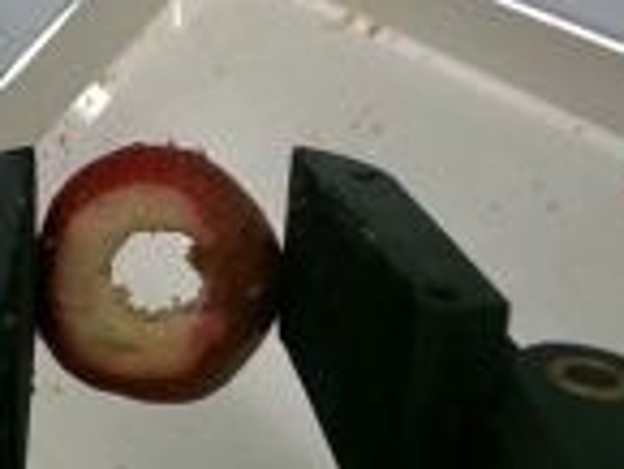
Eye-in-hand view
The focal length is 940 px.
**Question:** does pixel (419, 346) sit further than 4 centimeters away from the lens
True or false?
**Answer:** true

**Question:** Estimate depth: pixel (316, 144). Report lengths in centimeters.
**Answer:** around 20.5 centimeters

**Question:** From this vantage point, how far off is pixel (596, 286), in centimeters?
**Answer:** around 18.1 centimeters

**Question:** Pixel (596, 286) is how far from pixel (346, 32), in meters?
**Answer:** around 0.076 meters

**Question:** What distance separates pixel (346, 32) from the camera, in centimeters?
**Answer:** around 21.6 centimeters

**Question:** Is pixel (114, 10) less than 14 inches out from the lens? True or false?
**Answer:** true

